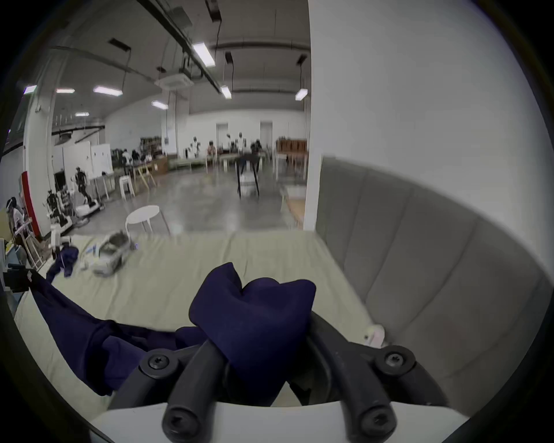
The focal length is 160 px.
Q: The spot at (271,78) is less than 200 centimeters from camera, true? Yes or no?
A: no
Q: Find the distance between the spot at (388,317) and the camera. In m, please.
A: about 0.286 meters
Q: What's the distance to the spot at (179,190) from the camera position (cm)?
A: about 333.1 centimeters
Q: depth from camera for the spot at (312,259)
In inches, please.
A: about 23.8 inches
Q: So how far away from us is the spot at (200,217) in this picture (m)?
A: about 2.113 meters
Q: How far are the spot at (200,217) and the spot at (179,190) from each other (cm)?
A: about 183.1 centimeters
